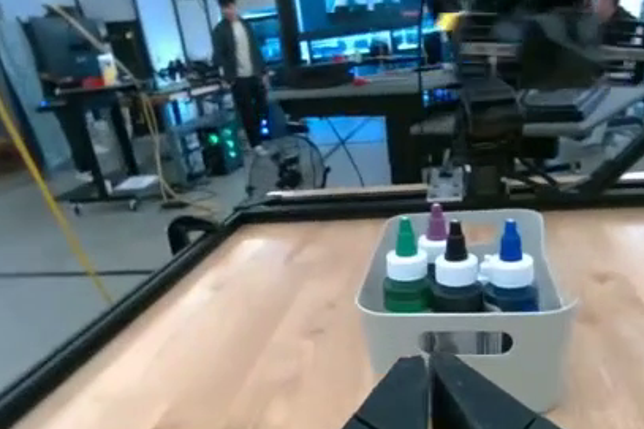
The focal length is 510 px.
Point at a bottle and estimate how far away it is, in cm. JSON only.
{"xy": [407, 285], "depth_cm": 34.4}
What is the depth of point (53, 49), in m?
3.862
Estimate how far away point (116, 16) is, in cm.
425.0
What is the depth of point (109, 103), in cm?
406.0
